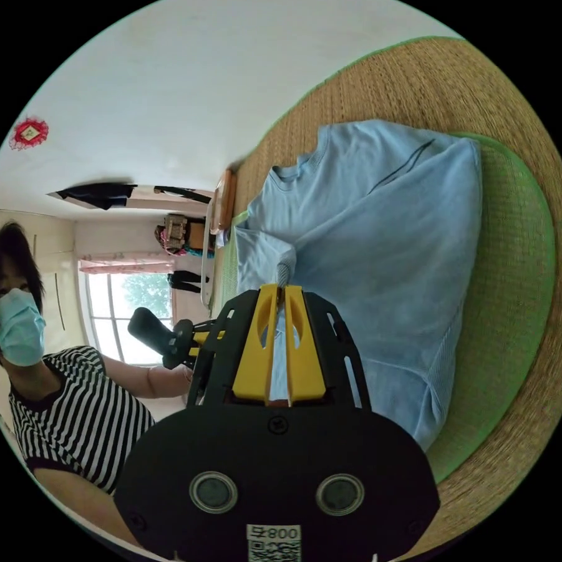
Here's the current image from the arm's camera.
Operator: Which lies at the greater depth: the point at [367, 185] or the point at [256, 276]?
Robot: The point at [256, 276]
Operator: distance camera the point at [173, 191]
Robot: 41 inches
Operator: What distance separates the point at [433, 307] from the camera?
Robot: 5 inches
